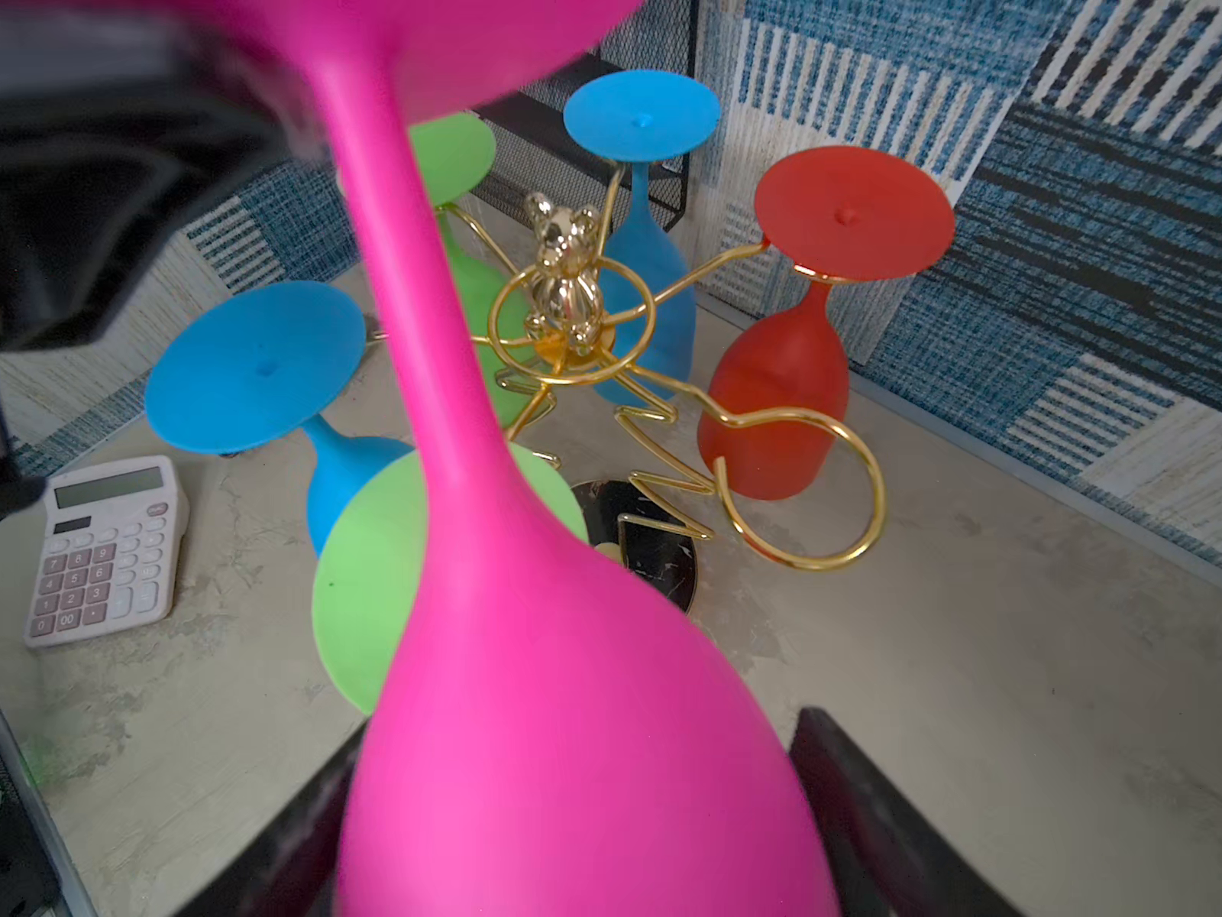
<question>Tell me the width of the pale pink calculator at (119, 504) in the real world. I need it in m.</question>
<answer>0.13 m.</answer>
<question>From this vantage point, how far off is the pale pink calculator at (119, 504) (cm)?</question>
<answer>48 cm.</answer>
